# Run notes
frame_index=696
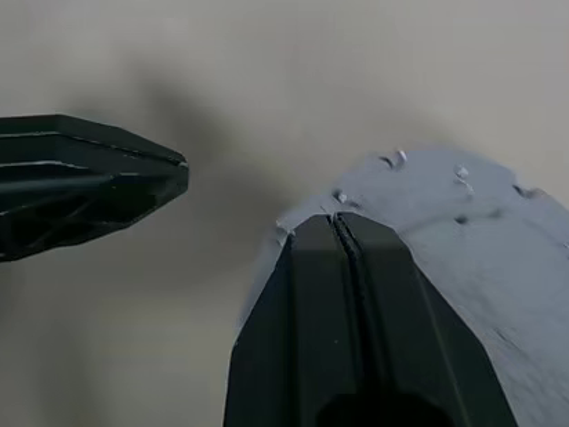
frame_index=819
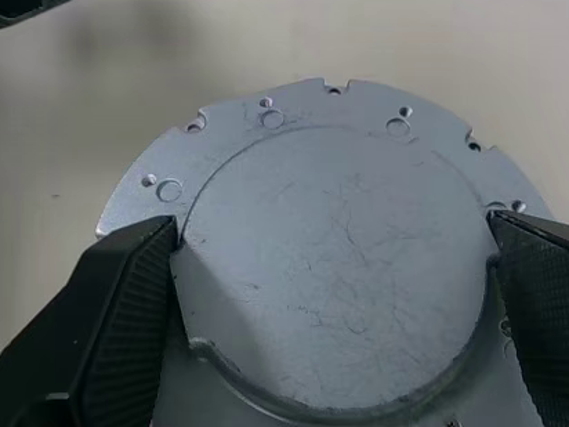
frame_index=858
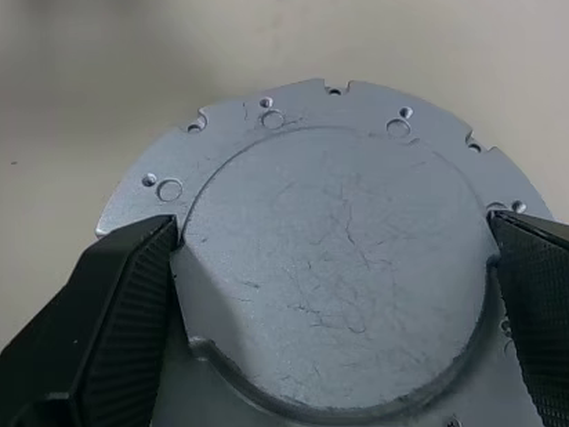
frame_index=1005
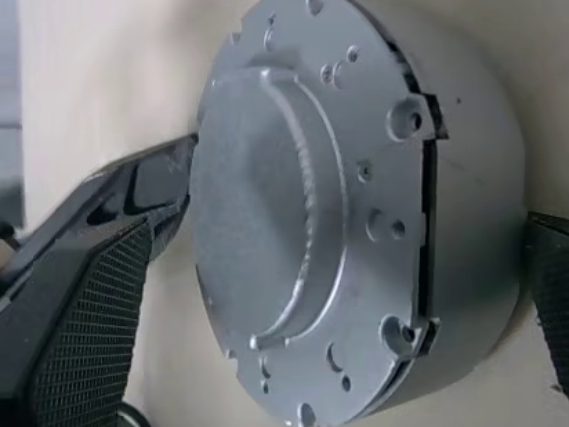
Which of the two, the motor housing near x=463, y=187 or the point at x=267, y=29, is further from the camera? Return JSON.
{"answer": "point at x=267, y=29"}
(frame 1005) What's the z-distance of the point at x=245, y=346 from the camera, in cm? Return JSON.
{"answer_cm": 12.5}
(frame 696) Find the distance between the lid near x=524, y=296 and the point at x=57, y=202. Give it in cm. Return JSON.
{"answer_cm": 9.3}
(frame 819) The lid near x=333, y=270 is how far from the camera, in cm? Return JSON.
{"answer_cm": 9.4}
